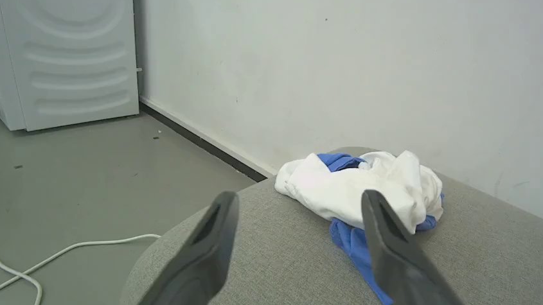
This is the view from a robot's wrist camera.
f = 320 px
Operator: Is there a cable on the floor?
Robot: Yes, at the lower left.
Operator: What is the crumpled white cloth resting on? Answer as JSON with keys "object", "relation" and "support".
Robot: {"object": "white cloth", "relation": "on", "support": "grey surface"}
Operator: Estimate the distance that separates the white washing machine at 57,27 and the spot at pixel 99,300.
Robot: About 39.3 inches
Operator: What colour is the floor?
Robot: Grey.
